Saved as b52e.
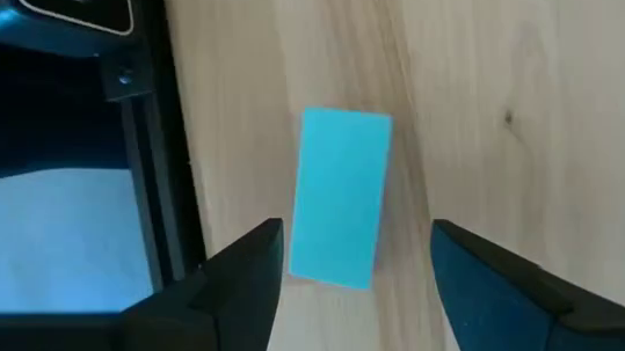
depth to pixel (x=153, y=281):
17 cm
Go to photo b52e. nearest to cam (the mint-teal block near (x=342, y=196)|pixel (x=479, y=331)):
pixel (x=479, y=331)
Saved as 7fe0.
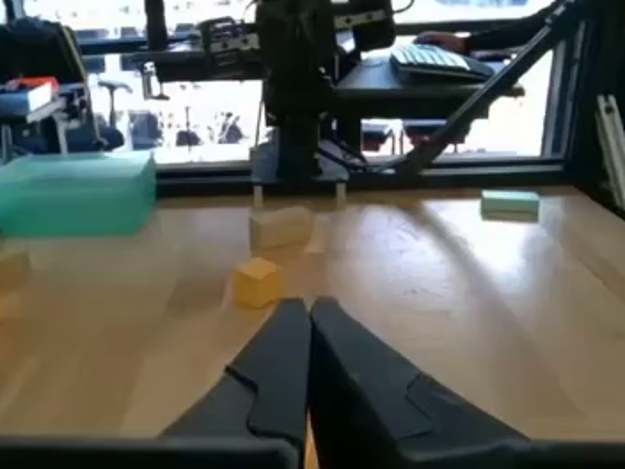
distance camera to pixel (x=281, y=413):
6 cm
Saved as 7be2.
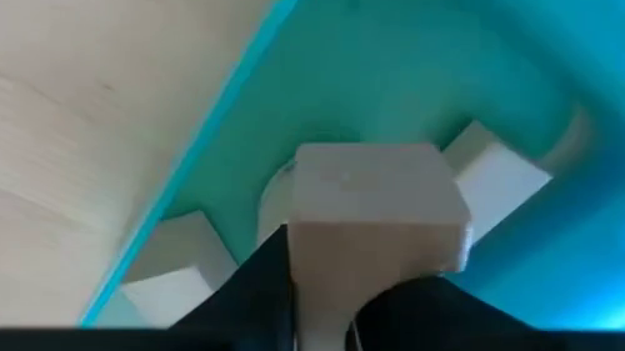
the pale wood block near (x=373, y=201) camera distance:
8 cm
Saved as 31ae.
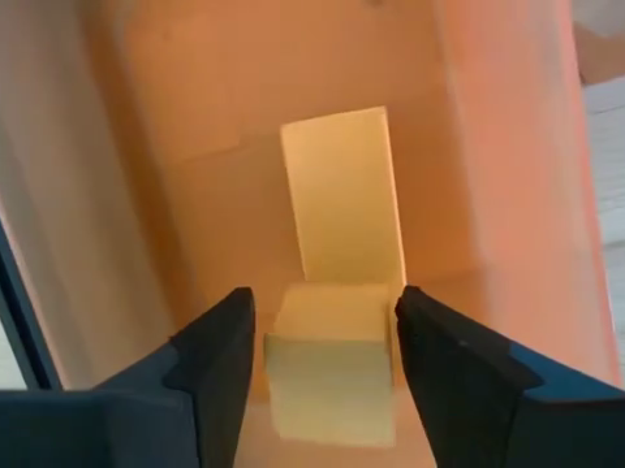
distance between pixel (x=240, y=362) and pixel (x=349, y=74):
11 cm
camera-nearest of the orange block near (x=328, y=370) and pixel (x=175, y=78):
the orange block near (x=328, y=370)
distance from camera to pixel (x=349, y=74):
15 cm
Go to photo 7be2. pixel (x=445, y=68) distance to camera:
13 cm
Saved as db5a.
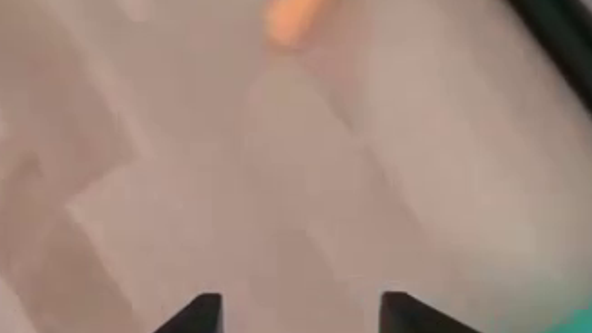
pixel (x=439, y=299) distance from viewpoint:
29 cm
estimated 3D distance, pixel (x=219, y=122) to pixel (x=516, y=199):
15 cm
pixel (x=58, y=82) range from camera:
30 cm
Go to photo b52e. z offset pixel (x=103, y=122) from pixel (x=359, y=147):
3 cm
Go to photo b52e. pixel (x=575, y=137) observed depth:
12 cm
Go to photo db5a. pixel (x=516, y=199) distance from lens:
30 cm
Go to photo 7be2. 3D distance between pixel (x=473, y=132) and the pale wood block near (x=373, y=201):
7 cm
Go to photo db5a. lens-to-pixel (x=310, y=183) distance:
30 cm
